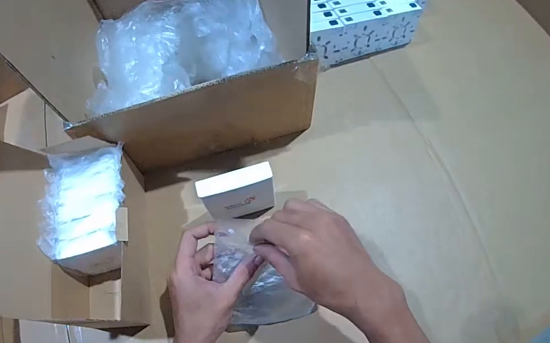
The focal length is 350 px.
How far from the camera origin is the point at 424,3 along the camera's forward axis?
0.608m

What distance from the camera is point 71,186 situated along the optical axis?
36.1 cm

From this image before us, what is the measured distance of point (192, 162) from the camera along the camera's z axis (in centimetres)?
48.3

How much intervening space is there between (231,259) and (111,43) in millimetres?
341

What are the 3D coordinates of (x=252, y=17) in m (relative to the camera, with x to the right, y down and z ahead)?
(-0.026, -0.256, 0.533)

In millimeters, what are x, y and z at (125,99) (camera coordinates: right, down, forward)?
(-207, -106, 447)

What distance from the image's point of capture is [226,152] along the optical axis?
0.489 metres

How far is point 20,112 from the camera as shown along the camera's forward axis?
51.7 centimetres

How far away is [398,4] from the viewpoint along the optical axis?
519 mm

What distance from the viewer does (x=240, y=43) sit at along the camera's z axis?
0.554 meters

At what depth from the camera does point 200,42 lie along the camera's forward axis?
1.731 feet

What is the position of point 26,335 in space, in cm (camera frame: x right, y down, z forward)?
(-35.1, 24.2, 36.2)

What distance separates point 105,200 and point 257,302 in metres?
0.209

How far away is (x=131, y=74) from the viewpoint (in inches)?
18.10

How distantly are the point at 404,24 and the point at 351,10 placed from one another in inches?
4.38

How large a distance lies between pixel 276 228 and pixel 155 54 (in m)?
0.359
